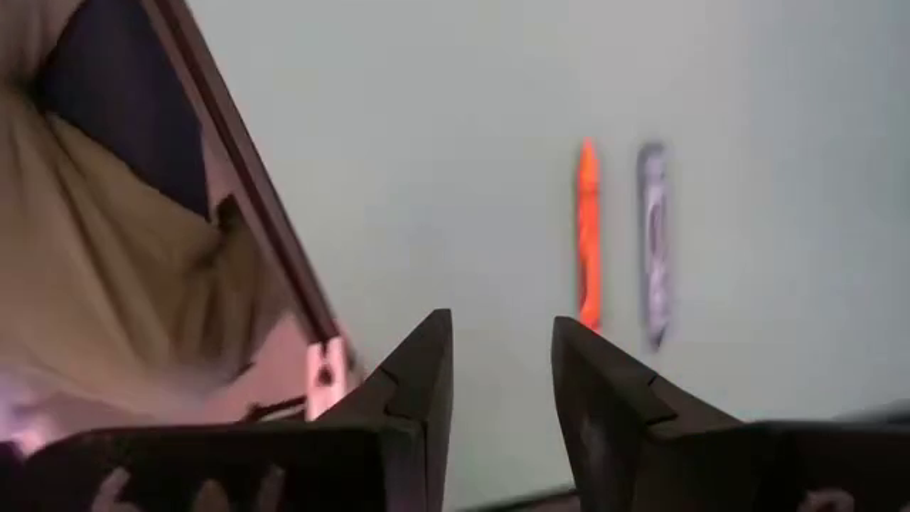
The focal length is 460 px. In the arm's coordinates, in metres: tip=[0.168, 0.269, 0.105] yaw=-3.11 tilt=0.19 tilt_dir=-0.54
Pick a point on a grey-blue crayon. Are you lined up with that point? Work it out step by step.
Grey-blue crayon: at (653, 243)
Where the gripper would land: (524, 240)
Gap right in the picture ≈ 0.056 m
Gap up in the picture ≈ 0.001 m
Picture right, in the arm's axes = (cos(yaw), sin(yaw)) = (cos(-3.11), sin(-3.11)) = (-1.000, -0.032)
Picture up, in the arm's axes = (-sin(yaw), cos(yaw)) = (0.032, -1.000)
Move = gap right × picture right + gap up × picture up = 0.056 × (-1.000, -0.032) + 0.001 × (0.032, -1.000) = (-0.056, -0.003) m
Goal = tip + move = (0.168, 0.269) + (-0.056, -0.003) = (0.112, 0.266) m
Length of the move = √((-0.056)² + (-0.003)²) = 0.056 m
Lined up (within 0.02 m)? 0.056 ≥ 0.02, so no
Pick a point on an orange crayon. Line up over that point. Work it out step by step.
Orange crayon: at (589, 233)
Where the gripper would land: (524, 240)
Gap right in the picture ≈ 0.028 m
Gap up in the picture ≈ 0.005 m
Picture right, in the arm's axes = (cos(yaw), sin(yaw)) = (cos(-3.11), sin(-3.11)) = (-1.000, -0.032)
Picture up, in the arm's axes = (-sin(yaw), cos(yaw)) = (0.032, -1.000)
Move = gap right × picture right + gap up × picture up = 0.028 × (-1.000, -0.032) + 0.005 × (0.032, -1.000) = (-0.028, -0.006) m
Goal = tip + move = (0.168, 0.269) + (-0.028, -0.006) = (0.140, 0.263) m
Length of the move = √((-0.028)² + (-0.006)²) = 0.029 m
Lined up to begin with (within 0.02 m)? 0.029 ≥ 0.02, so no
